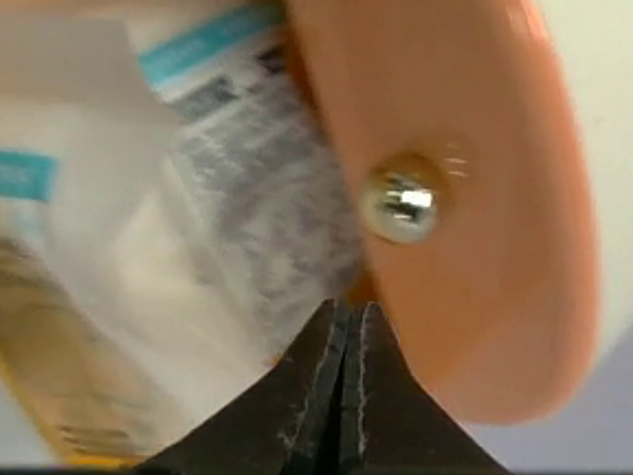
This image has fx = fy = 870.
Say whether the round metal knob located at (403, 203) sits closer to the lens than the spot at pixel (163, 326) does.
Yes.
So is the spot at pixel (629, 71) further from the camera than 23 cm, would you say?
No.
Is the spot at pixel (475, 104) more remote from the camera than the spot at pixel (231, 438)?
Yes.
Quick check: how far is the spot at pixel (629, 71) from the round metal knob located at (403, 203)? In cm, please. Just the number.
6.3
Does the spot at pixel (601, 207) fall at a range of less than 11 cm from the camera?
No.
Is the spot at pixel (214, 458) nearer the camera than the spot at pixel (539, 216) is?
Yes.
